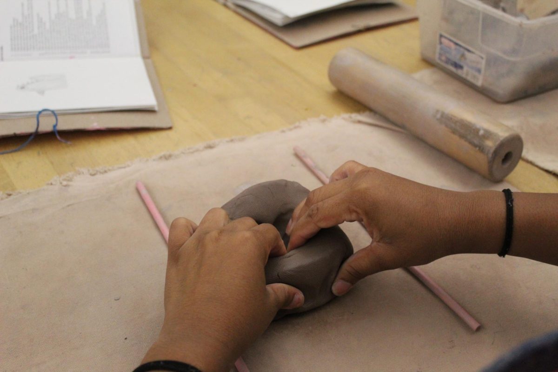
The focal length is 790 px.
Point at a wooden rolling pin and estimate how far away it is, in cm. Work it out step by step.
Pixel: (428, 113)
Opposite edges: (332, 59), (516, 163)
Size in the image = √((516 − 332)² + (163 − 59)²) = 211 px
Actual size ≈ 24.7 cm
Depth = focal length × actual size / size in the image = 790 × 24.7 / 211 = 92.5 cm
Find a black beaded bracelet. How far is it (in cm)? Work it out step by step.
Pixel: (508, 222)
Opposite edges: (504, 256), (509, 189)
Size in the image = √((509 − 504)² + (256 − 189)²) = 67 px
Actual size ≈ 5.8 cm
Depth = focal length × actual size / size in the image = 790 × 5.8 / 67 = 68.4 cm
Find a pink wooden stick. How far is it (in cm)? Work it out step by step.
Pixel: (413, 268)
Opposite edges: (294, 148), (478, 328)
Size in the image = √((478 − 294)² + (328 − 148)²) = 257 px
Actual size ≈ 24.3 cm
Depth = focal length × actual size / size in the image = 790 × 24.3 / 257 = 74.7 cm
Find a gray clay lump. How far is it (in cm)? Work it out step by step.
Pixel: (303, 259)
Opposite edges: (255, 185), (332, 298)
Size in the image = √((332 − 255)² + (298 − 185)²) = 137 px
Actual size ≈ 12.4 cm
Depth = focal length × actual size / size in the image = 790 × 12.4 / 137 = 71.5 cm
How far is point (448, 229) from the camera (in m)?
0.678
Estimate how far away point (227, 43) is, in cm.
117.0
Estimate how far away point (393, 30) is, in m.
1.228
